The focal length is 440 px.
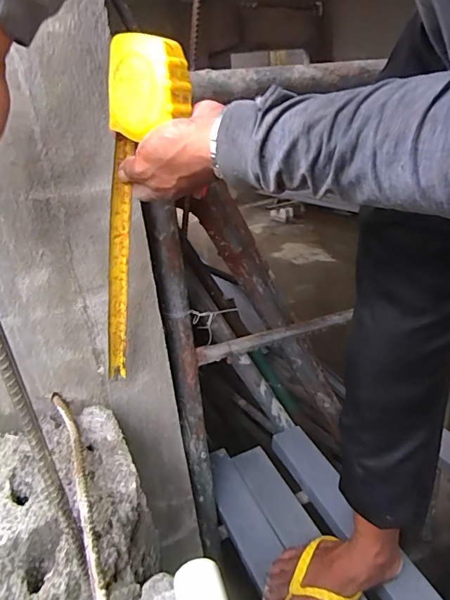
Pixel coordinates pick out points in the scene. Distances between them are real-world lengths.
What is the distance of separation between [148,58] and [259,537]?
83.5 centimetres

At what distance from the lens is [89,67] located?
477mm

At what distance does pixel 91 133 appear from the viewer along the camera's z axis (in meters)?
0.498

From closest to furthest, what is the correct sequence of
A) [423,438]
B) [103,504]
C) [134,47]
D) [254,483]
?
[134,47], [103,504], [423,438], [254,483]

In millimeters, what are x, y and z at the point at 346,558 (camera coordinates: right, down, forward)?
(206, 439, 742)

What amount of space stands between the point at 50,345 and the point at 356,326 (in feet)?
1.258

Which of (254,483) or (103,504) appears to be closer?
(103,504)

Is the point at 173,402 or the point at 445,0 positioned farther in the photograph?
the point at 173,402

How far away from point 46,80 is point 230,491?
819mm

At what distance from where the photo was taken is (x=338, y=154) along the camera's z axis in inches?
11.08

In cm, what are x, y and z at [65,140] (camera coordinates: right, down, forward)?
(-17.8, -17.9, 48.8)

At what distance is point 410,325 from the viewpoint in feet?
1.549

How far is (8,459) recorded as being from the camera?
50.3 centimetres

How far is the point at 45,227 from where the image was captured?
0.509 m

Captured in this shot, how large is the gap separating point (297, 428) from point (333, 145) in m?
0.915

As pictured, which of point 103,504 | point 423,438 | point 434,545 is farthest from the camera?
point 434,545

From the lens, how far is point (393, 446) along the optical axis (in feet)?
1.878

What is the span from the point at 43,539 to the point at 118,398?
217 mm

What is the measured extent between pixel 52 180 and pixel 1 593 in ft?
1.351

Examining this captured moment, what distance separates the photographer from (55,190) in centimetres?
49.9

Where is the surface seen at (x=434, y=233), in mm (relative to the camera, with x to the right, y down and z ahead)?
(217, -69, 452)

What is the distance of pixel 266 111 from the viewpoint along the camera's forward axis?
0.324m

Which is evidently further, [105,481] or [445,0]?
[105,481]
